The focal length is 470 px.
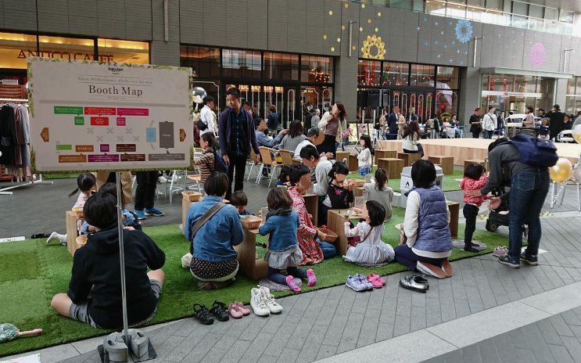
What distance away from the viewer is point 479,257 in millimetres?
5709

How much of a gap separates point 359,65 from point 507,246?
15783mm

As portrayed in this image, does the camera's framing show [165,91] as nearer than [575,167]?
Yes

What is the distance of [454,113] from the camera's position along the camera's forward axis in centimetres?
2453

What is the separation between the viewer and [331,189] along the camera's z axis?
6.07 meters

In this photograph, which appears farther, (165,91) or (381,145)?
(381,145)

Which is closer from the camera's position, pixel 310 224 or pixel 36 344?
pixel 36 344

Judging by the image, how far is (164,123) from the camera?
10.6 feet

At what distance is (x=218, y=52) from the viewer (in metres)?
17.2

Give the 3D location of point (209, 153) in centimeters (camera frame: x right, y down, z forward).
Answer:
(-121, -42, 699)

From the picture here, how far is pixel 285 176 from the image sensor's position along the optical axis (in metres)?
5.87

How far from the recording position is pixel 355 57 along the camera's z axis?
65.8 feet

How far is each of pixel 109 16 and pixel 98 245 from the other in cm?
1326

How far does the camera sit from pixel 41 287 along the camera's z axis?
4.51 meters

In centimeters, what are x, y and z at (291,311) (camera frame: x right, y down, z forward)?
(1, 114, 408)

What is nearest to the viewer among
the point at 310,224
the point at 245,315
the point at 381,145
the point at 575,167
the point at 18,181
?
the point at 245,315

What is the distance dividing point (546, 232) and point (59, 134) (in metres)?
6.72

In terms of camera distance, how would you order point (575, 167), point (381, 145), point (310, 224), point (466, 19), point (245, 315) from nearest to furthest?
point (245, 315)
point (310, 224)
point (575, 167)
point (381, 145)
point (466, 19)

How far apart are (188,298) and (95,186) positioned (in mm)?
2252

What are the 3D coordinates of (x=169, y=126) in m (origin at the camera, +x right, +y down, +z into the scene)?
(-0.85, -0.38, 3.23)

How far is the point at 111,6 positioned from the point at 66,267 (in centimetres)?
1194

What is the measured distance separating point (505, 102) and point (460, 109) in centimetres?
346

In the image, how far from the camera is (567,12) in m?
29.5
